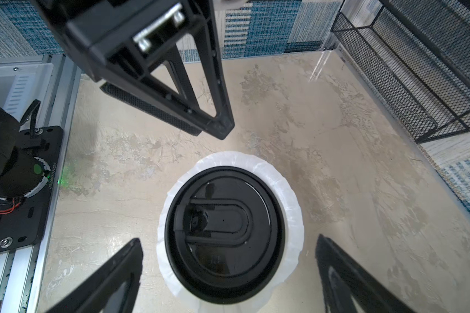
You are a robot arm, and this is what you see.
Question for the scene: gripper goes 5 cm ahead in its facing direction — is the black lid at [225, 236] still beyond it? Write 1 for yes and 0 for no.
0
What lateral offset do the fingertips have to make up to be aligned with the black lid at [225, 236] in cm?
left 0.5
